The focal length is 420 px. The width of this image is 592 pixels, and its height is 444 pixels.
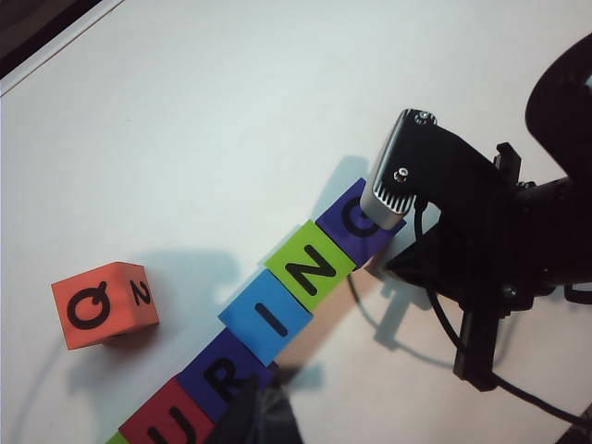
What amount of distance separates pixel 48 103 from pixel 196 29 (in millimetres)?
153

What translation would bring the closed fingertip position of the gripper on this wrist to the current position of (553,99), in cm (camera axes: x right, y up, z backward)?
(10.7, 8.6, -7.0)

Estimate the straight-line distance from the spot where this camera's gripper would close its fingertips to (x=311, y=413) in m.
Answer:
0.27

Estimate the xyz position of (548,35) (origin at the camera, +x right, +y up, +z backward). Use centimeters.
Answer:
(23.2, 17.8, -40.0)

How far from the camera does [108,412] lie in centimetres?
34.3

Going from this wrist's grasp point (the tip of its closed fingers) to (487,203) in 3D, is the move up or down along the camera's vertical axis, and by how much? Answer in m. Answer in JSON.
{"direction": "up", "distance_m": 0.049}

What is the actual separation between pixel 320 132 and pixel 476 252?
19.6 cm

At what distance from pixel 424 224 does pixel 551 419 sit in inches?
7.36

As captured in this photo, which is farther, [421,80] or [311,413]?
[421,80]

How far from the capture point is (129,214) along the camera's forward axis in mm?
371

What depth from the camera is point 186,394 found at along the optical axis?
11.71 inches

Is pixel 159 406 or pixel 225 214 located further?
pixel 225 214

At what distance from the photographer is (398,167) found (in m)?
0.22

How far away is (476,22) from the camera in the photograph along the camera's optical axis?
0.40m

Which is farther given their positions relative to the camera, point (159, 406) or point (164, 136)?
point (164, 136)

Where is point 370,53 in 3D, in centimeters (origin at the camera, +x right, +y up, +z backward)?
(6.3, 16.0, -39.7)

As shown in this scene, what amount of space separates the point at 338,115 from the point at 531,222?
214mm

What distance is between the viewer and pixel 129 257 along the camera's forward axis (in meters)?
0.36

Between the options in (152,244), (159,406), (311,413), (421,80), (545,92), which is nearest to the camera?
(545,92)

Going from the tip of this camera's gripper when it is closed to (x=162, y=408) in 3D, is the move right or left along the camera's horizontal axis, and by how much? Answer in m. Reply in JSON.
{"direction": "left", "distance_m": 0.090}

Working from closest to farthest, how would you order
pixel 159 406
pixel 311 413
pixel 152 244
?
pixel 159 406
pixel 311 413
pixel 152 244

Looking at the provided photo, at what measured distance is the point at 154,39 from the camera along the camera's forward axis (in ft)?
1.31

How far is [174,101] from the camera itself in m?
0.39

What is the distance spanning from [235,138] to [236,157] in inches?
0.73

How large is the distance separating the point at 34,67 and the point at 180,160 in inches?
6.62

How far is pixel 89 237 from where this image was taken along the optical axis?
368 millimetres

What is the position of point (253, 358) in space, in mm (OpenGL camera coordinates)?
(-36, -97, -301)
